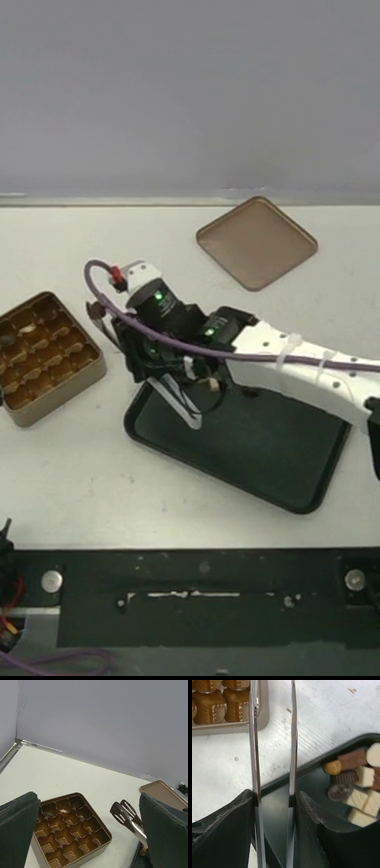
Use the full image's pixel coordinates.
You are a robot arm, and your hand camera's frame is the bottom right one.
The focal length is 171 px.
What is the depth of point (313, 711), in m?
0.249
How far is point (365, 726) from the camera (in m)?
0.243
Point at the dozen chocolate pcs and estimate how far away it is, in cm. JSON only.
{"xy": [367, 785], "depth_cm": 22.9}
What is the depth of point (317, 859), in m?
0.064
